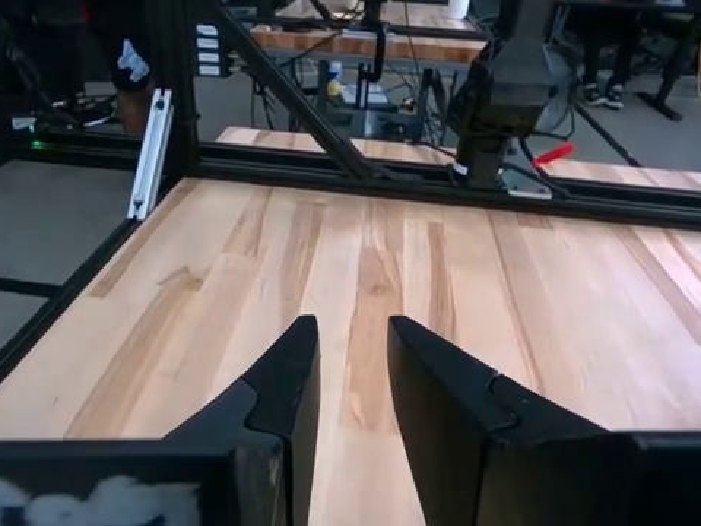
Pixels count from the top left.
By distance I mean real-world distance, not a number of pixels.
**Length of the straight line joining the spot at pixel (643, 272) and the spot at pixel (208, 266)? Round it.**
roughly 42 centimetres

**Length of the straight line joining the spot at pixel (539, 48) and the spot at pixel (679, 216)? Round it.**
roughly 26 centimetres

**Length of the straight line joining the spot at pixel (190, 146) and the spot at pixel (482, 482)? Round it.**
roughly 56 centimetres

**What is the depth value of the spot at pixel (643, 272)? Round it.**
49 centimetres from the camera.

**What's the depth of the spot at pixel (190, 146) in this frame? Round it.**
Approximately 56 centimetres.

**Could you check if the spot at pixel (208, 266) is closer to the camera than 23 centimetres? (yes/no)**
no

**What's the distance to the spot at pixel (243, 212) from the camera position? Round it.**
52 centimetres, roughly.

